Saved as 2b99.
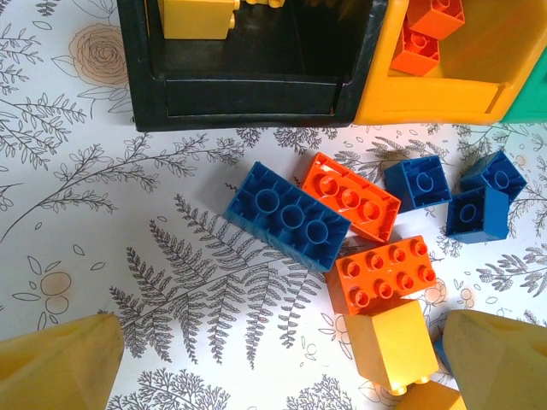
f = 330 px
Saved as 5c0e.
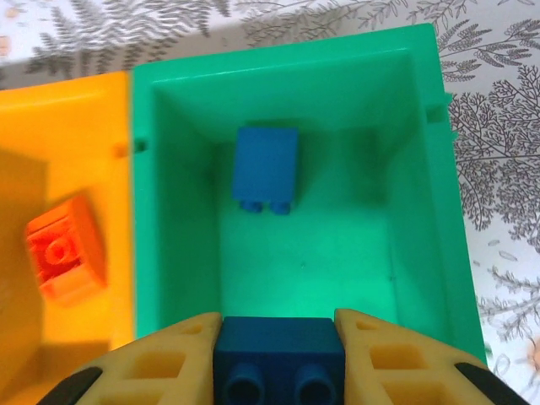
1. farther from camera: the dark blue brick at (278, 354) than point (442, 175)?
No.
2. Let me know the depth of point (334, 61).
0.123 m.
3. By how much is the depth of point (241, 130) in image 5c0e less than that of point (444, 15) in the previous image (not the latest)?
0.041 m.
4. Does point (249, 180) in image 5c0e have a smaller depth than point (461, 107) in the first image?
Yes.
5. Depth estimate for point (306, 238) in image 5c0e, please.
0.191 m.
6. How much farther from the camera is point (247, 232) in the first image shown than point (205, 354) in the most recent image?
0.126 m.
